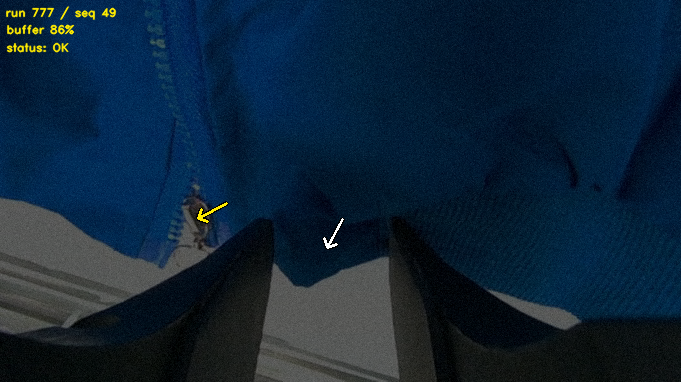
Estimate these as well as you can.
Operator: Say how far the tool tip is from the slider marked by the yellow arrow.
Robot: Approx. 4.4 centimeters.
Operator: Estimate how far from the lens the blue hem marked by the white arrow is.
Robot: Approx. 14.7 centimeters.
